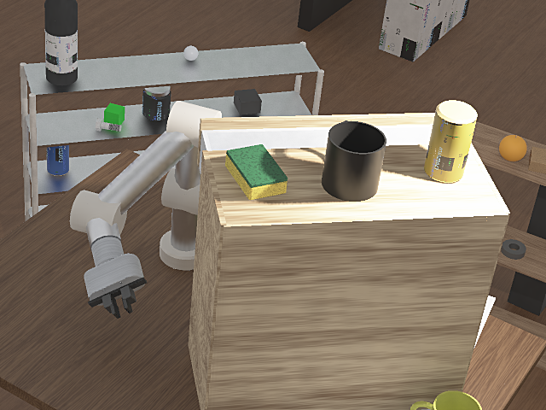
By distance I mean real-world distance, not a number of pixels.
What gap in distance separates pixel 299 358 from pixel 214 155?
0.369m

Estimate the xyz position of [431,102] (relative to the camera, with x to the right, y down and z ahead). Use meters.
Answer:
(0.630, -0.410, 4.848)

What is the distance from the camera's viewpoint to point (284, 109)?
3728mm

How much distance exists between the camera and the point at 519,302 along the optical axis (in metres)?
3.879

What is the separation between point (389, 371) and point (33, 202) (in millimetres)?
1739

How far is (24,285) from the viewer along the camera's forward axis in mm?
2340

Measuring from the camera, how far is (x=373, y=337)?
2.041 m

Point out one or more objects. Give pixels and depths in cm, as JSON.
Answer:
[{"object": "sponge", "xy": [256, 172], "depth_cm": 190.3}]

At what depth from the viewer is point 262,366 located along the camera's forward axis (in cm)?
203.2

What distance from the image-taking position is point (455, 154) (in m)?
1.944

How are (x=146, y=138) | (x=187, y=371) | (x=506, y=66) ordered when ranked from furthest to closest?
(x=506, y=66), (x=146, y=138), (x=187, y=371)

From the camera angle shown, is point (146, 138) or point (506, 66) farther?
point (506, 66)

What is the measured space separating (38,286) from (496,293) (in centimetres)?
198.7

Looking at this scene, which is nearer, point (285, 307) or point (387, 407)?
point (285, 307)

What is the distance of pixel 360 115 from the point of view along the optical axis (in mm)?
2141

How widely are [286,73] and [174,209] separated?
50.61 inches

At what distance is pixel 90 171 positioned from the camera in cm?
366.7

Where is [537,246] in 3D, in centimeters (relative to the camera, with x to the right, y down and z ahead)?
(78.7, 12.3, 362.6)
